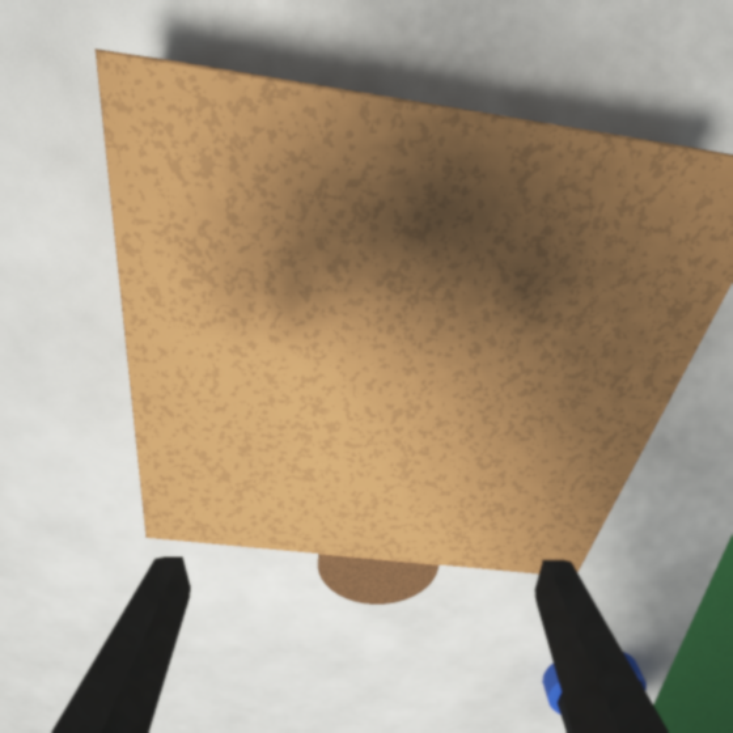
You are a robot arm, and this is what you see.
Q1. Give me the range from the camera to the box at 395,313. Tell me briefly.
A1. From the viewpoint of this photo, the box at 395,313 is 21 centimetres away.

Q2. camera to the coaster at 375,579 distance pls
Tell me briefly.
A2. The coaster at 375,579 appears at a camera distance of 40 centimetres.

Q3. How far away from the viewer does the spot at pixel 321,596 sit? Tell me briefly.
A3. The spot at pixel 321,596 lies at roughly 41 centimetres from the camera.

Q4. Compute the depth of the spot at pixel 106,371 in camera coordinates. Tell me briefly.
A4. The depth of the spot at pixel 106,371 is 30 centimetres.

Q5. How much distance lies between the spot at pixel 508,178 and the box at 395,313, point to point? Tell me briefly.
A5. From the spot at pixel 508,178 to the box at 395,313 it is 7 centimetres.

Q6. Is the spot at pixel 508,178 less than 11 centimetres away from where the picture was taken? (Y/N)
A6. N

